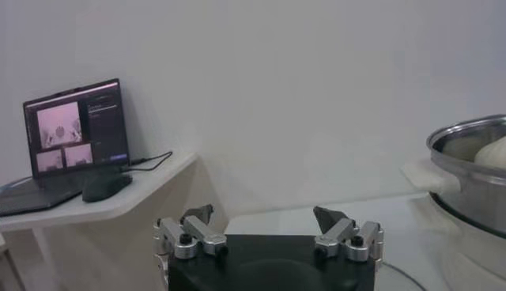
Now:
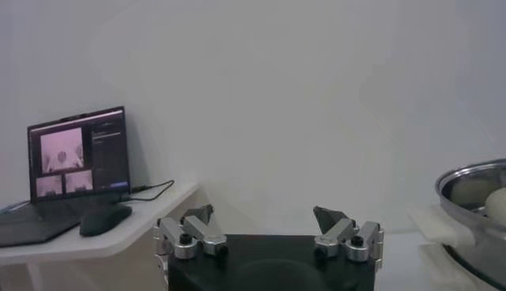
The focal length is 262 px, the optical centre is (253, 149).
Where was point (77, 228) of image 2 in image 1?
[80, 196]
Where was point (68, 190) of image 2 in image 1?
[68, 165]
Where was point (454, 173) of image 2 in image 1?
[446, 130]
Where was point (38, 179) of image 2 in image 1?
[38, 155]
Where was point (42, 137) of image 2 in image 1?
[38, 112]
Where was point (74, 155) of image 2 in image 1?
[72, 129]
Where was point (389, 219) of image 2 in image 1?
[384, 183]
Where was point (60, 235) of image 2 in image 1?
[63, 202]
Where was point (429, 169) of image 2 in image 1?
[424, 133]
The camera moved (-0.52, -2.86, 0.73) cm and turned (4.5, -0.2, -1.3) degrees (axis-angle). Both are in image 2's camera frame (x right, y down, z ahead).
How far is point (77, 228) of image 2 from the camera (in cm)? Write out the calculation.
In image 1: (80, 196)
Lens distortion: small
With the camera's turn undone = (80, 196) rotated by (-4.5, 0.2, 1.3) degrees = (77, 213)
Disparity in y = 213 − 228 = -15 px
Pixels from centre = 213 − 149 = 64 px
Depth = (focal length × move down − pixels from centre × move ahead) / disparity = (262 × (-2.86) − 64 × 0.73) / (-15) = (-749.32 − 46.72) / (-15) = -796.04 / (-15) = 53.1 cm
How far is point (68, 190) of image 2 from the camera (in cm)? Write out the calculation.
In image 1: (68, 165)
Lens distortion: small
With the camera's turn undone = (68, 165) rotated by (-4.5, 0.2, 1.3) degrees = (67, 181)
Disparity in y = 181 − 190 = -9 px, too small to triangulate
Depth ≈ 79.0 cm
